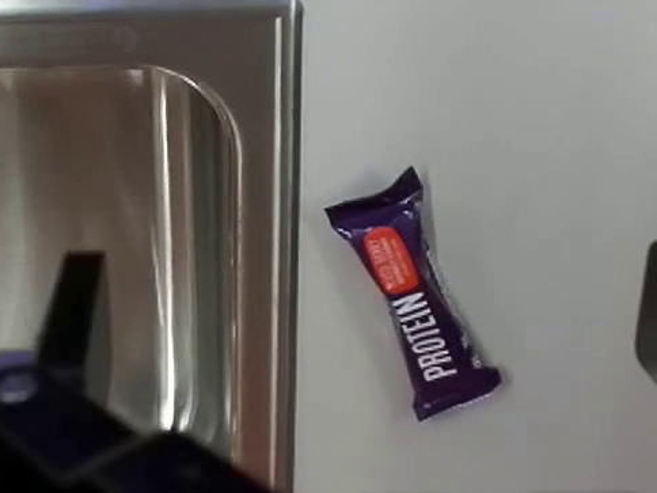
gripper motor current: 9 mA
Distance of the wrapped bar located at (414, 295) from the lens?
=> 52.5 cm.
what is distance between the sink located at (268, 239) and pixel (341, 409)
=> 11.6 cm.
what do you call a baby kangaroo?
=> a baby kangaroo is called a joey.
Estimate depth: the sink located at (268, 239).
=> 52.8 cm.
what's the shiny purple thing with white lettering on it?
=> a protein bar
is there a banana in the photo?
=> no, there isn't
Work out how far pixel (171, 6) is from the camera's viewpoint.
=> 47.3 cm.
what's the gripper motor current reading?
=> the gripper motor current is 9 mA.
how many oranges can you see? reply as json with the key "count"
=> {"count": 0}
